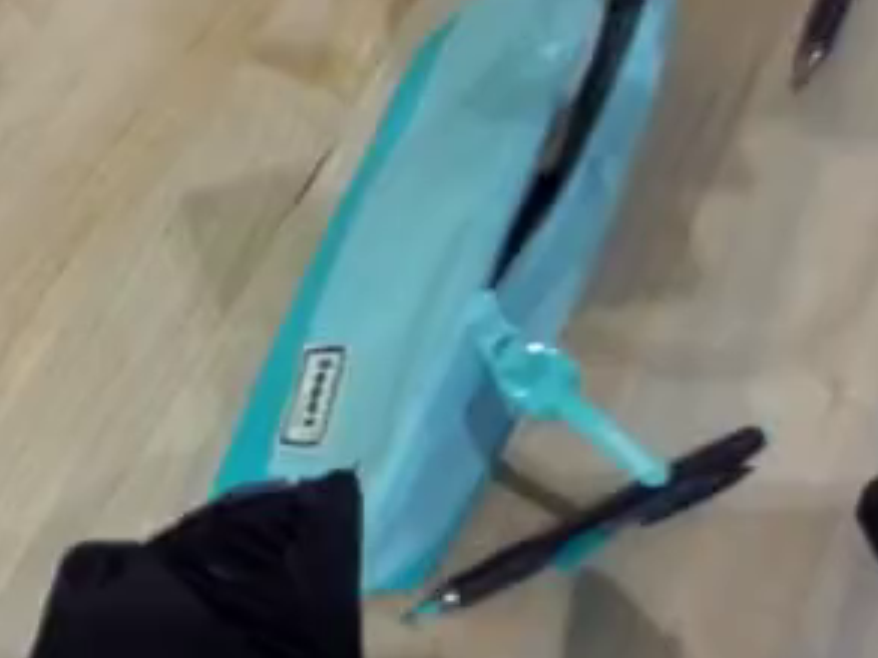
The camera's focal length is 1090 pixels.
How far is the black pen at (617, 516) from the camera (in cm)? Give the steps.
True span: about 14.1 cm
Edge pixels: (409, 621), (764, 443)
Span in the image = sqrt((764 - 409)^2 + (621 - 443)^2) = 397 px
Depth = focal length * true span / span in the image = 1090 * 14.1 / 397 = 38.7 cm
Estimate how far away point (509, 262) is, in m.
0.30
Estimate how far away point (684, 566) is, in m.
0.38
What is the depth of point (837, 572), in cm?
38.7
